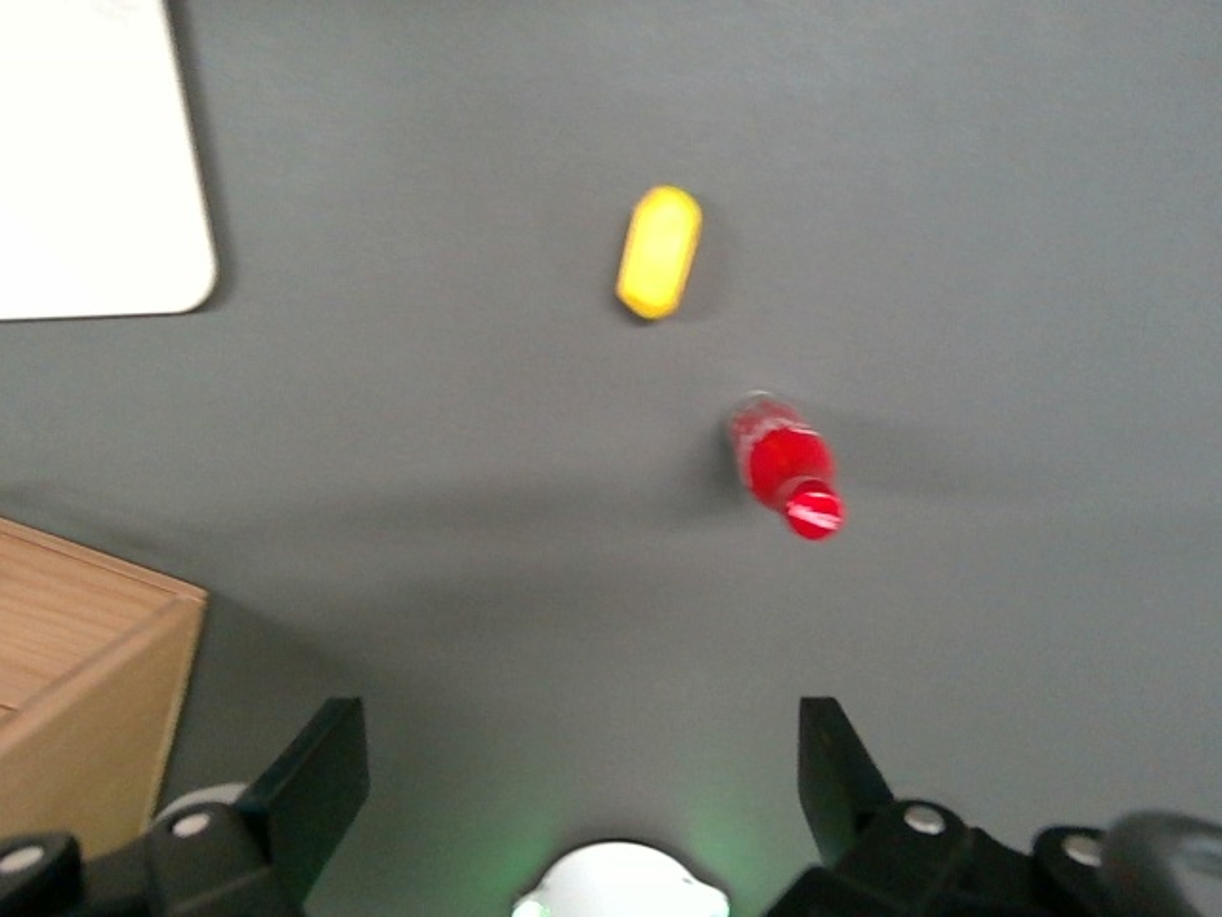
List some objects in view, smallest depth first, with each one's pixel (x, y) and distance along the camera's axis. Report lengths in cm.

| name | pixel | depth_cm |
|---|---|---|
| red bottle | [781, 459] | 40.2 |
| yellow capsule-shaped object | [663, 234] | 45.5 |
| wooden box | [96, 650] | 48.2 |
| white rectangular board | [104, 207] | 49.6 |

